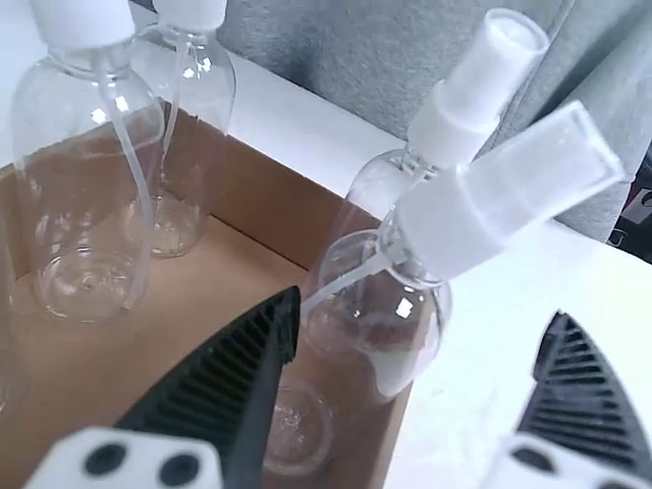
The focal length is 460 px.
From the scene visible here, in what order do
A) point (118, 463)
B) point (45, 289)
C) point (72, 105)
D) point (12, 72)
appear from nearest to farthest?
point (118, 463), point (72, 105), point (45, 289), point (12, 72)

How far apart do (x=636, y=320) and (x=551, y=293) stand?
78 millimetres

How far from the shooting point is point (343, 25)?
35.9 centimetres

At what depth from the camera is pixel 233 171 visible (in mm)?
243

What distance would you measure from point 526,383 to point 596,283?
0.488ft

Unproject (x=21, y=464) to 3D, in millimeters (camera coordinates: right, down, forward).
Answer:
(-109, 76, 158)

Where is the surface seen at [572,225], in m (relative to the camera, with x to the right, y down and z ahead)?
(0.212, -0.017, 0.413)

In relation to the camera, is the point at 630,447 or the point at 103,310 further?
the point at 103,310

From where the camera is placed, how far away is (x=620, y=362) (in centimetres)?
30.6

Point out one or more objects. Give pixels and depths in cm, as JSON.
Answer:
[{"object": "grey cloth", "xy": [406, 62], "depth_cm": 35.8}, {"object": "box wall", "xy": [255, 199], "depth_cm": 24.8}]

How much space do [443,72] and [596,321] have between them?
0.216 m

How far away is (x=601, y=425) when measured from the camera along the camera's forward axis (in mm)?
83

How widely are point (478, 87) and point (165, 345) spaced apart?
0.165m

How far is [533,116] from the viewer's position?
1.232 feet

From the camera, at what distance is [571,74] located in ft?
1.160

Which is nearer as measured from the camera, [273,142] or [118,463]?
[118,463]

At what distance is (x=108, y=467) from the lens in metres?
0.070

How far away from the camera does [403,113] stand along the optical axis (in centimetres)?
38.8
